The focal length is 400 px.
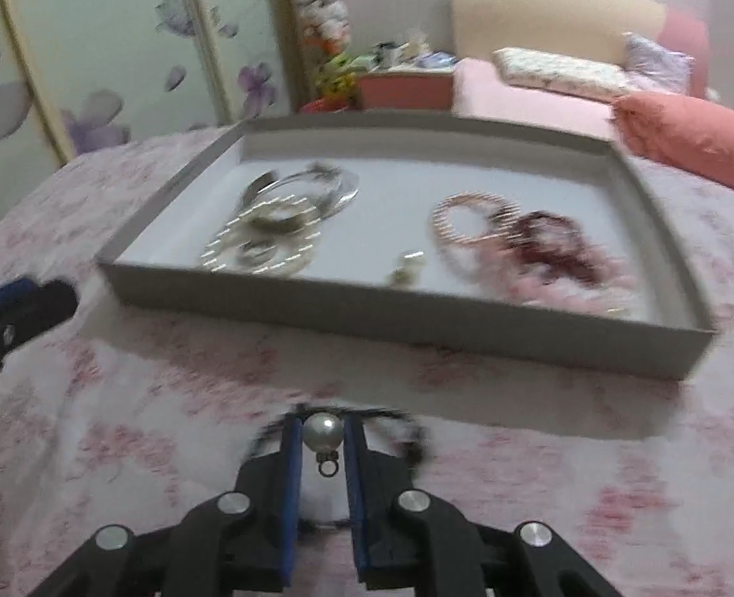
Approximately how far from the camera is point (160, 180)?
34.8cm

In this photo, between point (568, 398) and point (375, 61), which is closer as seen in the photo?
point (568, 398)

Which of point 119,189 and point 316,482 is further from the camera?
point 119,189

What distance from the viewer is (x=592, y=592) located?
5.0 cm

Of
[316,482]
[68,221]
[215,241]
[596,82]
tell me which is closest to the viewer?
[316,482]

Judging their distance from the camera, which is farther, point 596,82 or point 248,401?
point 596,82

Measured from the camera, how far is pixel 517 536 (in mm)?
67

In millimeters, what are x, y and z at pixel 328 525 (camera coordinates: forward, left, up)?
(124, 12, -79)

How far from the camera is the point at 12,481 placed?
128mm

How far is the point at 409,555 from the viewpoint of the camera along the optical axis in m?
0.067

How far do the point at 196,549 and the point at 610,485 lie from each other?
5.76 inches

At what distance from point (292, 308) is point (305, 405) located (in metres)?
0.045

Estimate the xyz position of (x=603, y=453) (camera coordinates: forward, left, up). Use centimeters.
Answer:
(13.3, -9.8, -6.0)

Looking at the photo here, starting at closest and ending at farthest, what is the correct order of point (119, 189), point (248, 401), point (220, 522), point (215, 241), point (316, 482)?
1. point (220, 522)
2. point (316, 482)
3. point (248, 401)
4. point (215, 241)
5. point (119, 189)

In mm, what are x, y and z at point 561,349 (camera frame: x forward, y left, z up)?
(156, -84, -20)

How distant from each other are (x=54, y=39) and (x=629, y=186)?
1.229 m

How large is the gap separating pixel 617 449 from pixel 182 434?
0.613 feet

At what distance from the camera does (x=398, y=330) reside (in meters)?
0.173

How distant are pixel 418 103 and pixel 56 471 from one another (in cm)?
200.9

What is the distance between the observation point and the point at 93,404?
0.537 feet

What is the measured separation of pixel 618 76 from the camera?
1.382 m

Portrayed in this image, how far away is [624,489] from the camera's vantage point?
4.73 inches

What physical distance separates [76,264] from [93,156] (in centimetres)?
34.5
